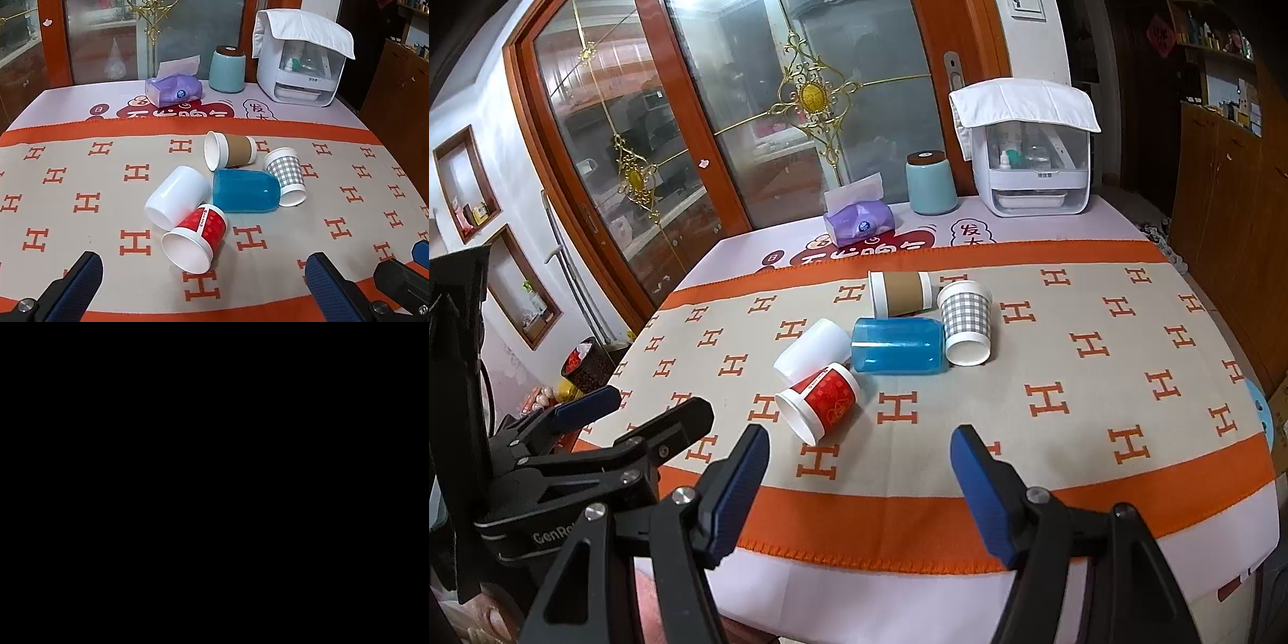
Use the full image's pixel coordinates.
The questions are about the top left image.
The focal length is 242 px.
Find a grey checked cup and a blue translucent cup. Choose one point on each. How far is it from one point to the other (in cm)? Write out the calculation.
Grey checked cup: pixel (285, 176), depth ≈ 38.5 cm
Blue translucent cup: pixel (246, 191), depth ≈ 36.2 cm
Difference in the image plane ≈ 7.5 cm
Depth difference = 38.5 − 36.2 = 2.3 cm
Distance = √(difference in the image plane² + depth difference²) = √(7.5² + 2.3²) = 7.8 cm
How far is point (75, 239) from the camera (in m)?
0.33
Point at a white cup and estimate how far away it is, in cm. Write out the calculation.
Pixel: (177, 196)
Edge pixels: (152, 222), (200, 173)
Size in pixels = √((200 − 152)² + (222 − 173)²) = 69 px
Actual size ≈ 10.3 cm
Distance from the camera = focal length × actual size / size in pixels = 242 × 10.3 / 69 = 36.1 cm
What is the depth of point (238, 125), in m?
0.58
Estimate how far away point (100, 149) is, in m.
0.48
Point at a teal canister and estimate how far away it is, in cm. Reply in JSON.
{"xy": [226, 70], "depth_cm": 65.5}
